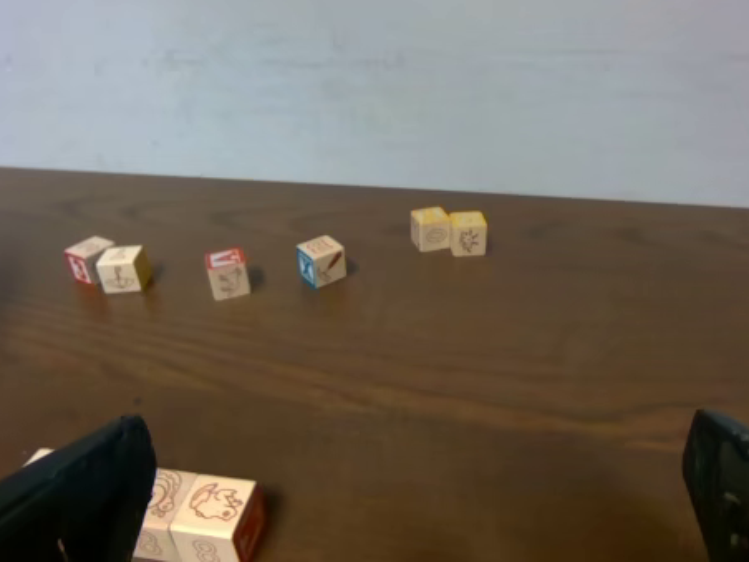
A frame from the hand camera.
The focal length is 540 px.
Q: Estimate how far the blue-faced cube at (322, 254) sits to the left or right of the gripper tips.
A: Left: 2.8 inches
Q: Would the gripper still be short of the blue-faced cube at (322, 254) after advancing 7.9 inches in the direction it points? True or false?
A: True
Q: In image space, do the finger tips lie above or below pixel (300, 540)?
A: Above
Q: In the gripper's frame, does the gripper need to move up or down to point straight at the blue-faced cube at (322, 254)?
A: Down
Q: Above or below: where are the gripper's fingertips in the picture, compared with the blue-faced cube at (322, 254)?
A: Below
